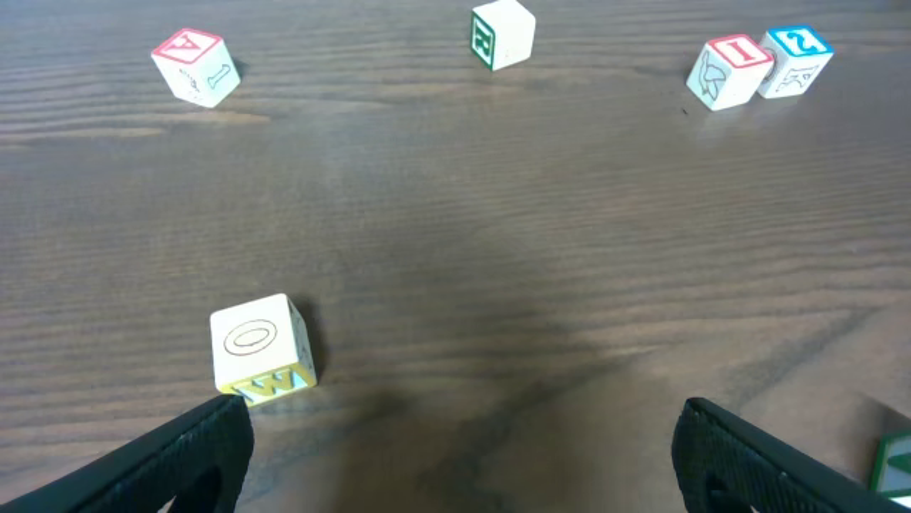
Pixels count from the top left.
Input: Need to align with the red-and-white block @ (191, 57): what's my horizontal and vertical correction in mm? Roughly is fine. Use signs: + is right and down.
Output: [-153, -60]
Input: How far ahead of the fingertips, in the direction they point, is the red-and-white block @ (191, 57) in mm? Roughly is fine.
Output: 214
